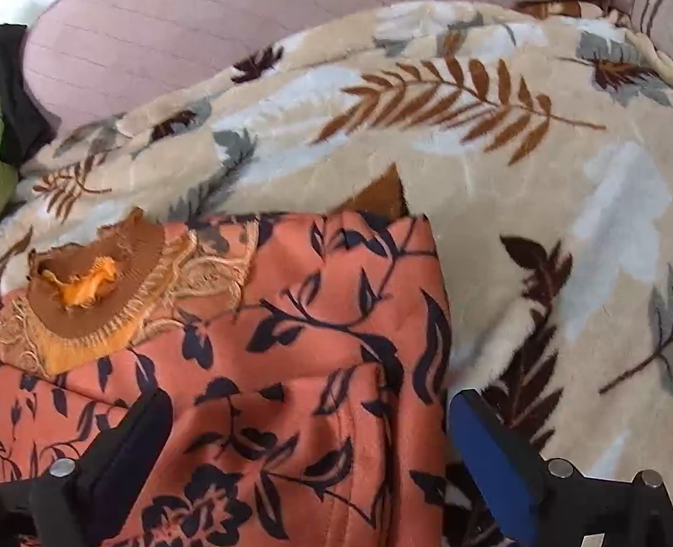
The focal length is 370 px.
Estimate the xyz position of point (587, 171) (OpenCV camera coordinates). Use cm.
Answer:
(15.1, -6.1, 17.7)

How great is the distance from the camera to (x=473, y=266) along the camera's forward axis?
179 mm

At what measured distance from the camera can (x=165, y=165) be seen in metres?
0.278

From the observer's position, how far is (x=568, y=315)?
15.4cm

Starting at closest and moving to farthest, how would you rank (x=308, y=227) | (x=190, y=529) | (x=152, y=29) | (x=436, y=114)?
(x=190, y=529)
(x=308, y=227)
(x=436, y=114)
(x=152, y=29)

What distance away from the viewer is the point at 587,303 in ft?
0.501

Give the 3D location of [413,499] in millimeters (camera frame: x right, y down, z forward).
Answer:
(30, 83, 116)

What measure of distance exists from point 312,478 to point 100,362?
0.155 metres

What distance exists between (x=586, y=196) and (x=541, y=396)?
11.3 centimetres

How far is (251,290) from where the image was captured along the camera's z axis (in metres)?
0.194

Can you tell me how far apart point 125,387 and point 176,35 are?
32.8cm

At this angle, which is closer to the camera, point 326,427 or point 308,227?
point 326,427

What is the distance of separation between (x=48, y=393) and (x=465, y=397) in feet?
0.824

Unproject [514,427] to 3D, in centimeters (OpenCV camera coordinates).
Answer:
(8.0, 6.7, 13.9)

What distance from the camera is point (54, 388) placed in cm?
18.4

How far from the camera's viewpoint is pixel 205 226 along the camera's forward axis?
222 mm

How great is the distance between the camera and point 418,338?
144mm

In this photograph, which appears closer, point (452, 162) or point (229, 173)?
point (452, 162)

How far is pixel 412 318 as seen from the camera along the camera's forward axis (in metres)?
0.149

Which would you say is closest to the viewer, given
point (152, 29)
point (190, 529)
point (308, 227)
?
point (190, 529)

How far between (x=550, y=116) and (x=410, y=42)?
0.144m

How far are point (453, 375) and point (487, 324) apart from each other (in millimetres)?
28
